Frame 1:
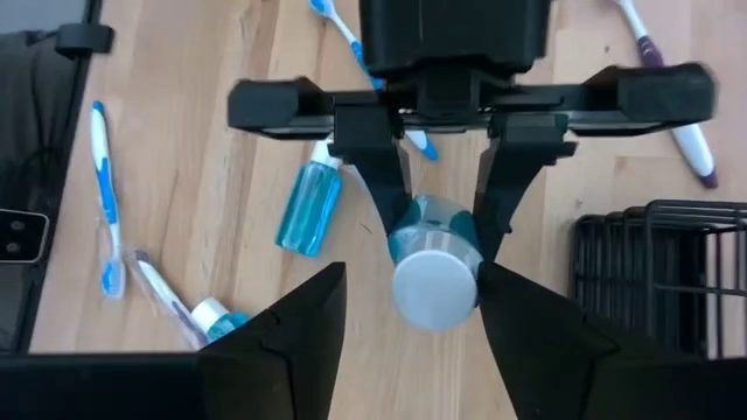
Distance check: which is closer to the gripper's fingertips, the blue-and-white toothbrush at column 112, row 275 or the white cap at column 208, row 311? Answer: The white cap
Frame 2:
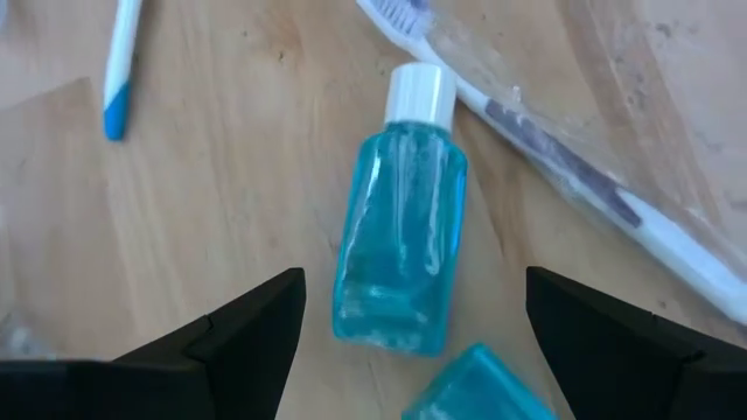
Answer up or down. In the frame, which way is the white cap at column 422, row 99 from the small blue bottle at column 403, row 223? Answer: Up
